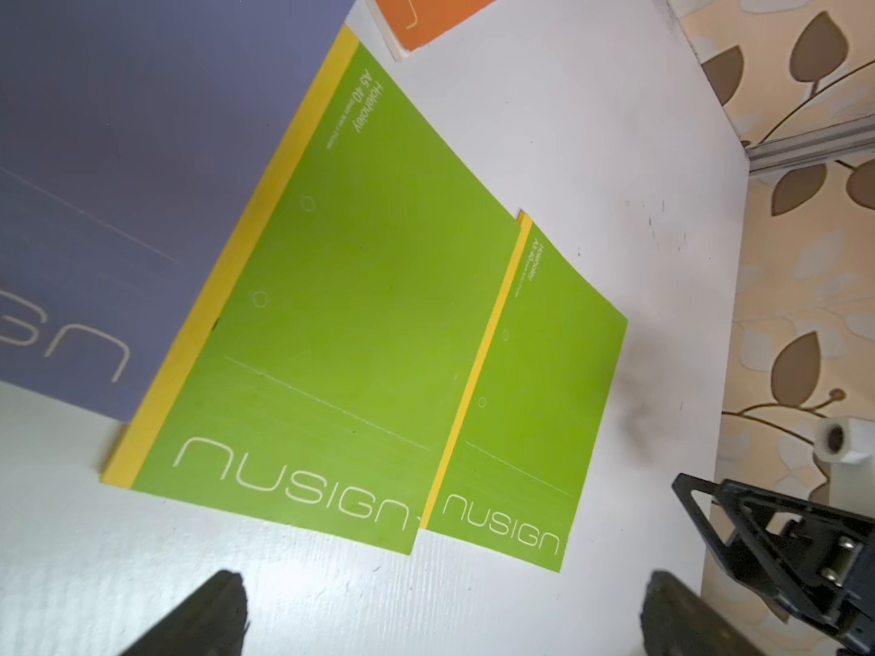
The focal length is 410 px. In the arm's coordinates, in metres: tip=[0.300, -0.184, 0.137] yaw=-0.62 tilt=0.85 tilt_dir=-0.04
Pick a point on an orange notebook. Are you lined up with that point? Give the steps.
Orange notebook: at (428, 23)
Spot straight below the gripper: (261, 474)
Offset right in the image ~ 0.089 m
Offset up in the image ~ 0.221 m
Image right, in the arm's axes = (cos(yaw), sin(yaw)) = (cos(-0.62), sin(-0.62)) = (0.814, -0.581)
Image up, in the arm's axes = (-sin(yaw), cos(yaw)) = (0.581, 0.814)
Move = offset right * image right + offset up * image up = 0.089 * (0.814, -0.581) + 0.221 * (0.581, 0.814) = (0.201, 0.128) m
Target = tip + move = (0.300, -0.184) + (0.201, 0.128) = (0.501, -0.056) m
Length of the move = sqrt(0.201**2 + 0.128**2) = 0.238 m
Lined up (within 0.02 m)? 0.238 >= 0.02, so no
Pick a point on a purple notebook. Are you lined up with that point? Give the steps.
Purple notebook: at (77, 129)
Spot straight below the gripper: (261, 474)
Offset right in the image ~ -0.058 m
Offset up in the image ~ 0.123 m
Image right, in the arm's axes = (cos(yaw), sin(yaw)) = (cos(-0.62), sin(-0.62)) = (0.814, -0.581)
Image up, in the arm's axes = (-sin(yaw), cos(yaw)) = (0.581, 0.814)
Move = offset right * image right + offset up * image up = -0.058 * (0.814, -0.581) + 0.123 * (0.581, 0.814) = (0.024, 0.134) m
Target = tip + move = (0.300, -0.184) + (0.024, 0.134) = (0.324, -0.050) m
Length of the move = sqrt(0.024**2 + 0.134**2) = 0.136 m
Lined up (within 0.02 m)? 0.136 >= 0.02, so no
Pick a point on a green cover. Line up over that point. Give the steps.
Green cover: at (513, 485)
Spot straight below the gripper: (261, 474)
Offset right in the image ~ 0.177 m
Offset up in the image ~ -0.045 m
Image right, in the arm's axes = (cos(yaw), sin(yaw)) = (cos(-0.62), sin(-0.62)) = (0.814, -0.581)
Image up, in the arm's axes = (-sin(yaw), cos(yaw)) = (0.581, 0.814)
Move = offset right * image right + offset up * image up = 0.177 * (0.814, -0.581) + (-0.045) * (0.581, 0.814) = (0.118, -0.139) m
Target = tip + move = (0.300, -0.184) + (0.118, -0.139) = (0.418, -0.323) m
Length of the move = sqrt(0.118**2 + (-0.139)**2) = 0.182 m
Already lined up (within 0.02 m)? 0.182 >= 0.02, so no
